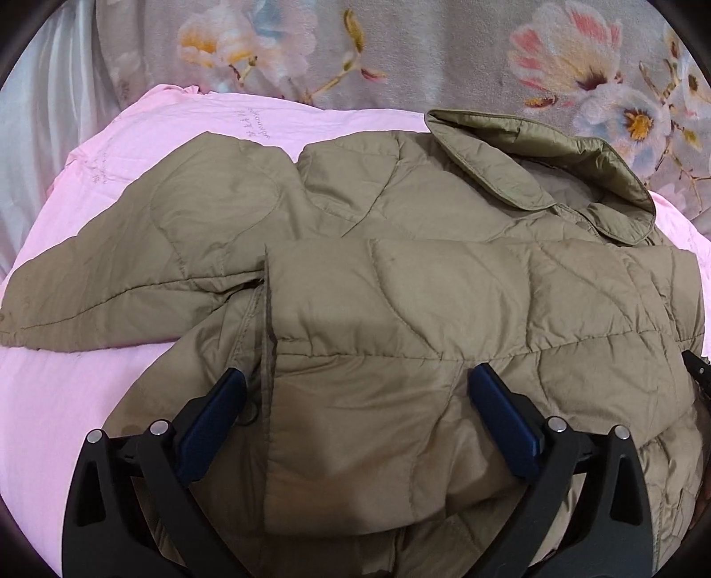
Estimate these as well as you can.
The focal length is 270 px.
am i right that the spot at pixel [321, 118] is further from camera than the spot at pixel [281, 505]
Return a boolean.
true
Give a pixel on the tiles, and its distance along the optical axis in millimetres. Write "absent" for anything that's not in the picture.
absent
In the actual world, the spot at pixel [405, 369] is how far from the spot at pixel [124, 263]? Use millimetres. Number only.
175
